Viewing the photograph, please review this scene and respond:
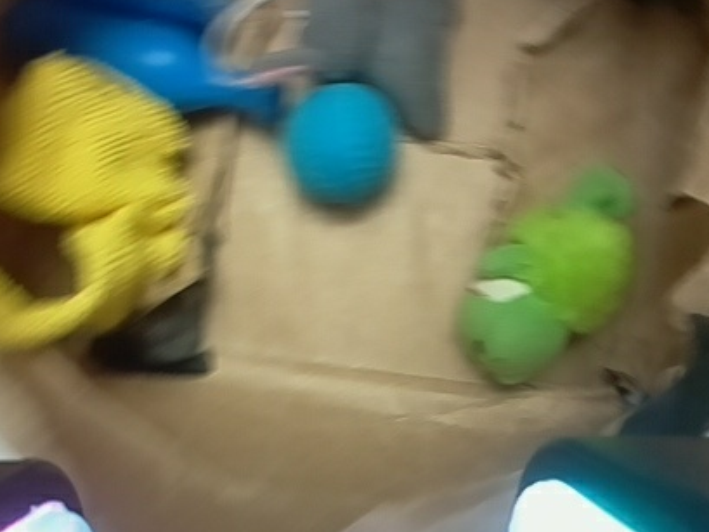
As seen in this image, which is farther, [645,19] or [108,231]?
[645,19]

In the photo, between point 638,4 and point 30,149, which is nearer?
point 30,149

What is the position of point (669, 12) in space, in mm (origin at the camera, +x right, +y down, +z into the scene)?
(120, -96, 226)

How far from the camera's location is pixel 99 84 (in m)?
0.182

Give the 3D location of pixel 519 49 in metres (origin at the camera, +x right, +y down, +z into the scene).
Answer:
(0.063, -0.082, 0.227)

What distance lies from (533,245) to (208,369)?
124 mm

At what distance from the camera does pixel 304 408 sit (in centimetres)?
21.6

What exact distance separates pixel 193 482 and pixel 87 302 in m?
0.059

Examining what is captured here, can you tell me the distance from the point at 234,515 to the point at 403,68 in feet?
0.499

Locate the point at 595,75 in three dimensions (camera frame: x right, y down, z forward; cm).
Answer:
(9.2, -7.3, 23.0)

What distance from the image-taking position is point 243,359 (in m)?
0.218

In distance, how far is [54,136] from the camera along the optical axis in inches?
6.79

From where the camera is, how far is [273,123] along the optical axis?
0.223 metres

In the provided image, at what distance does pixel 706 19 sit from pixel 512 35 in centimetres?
6.7

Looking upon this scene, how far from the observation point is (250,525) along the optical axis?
134mm

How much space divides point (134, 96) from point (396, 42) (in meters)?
0.091

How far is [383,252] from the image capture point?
8.78 inches

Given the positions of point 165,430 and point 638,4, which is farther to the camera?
point 638,4

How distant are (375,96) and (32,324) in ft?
0.427

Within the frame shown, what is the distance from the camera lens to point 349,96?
0.191 meters

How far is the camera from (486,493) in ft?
0.351
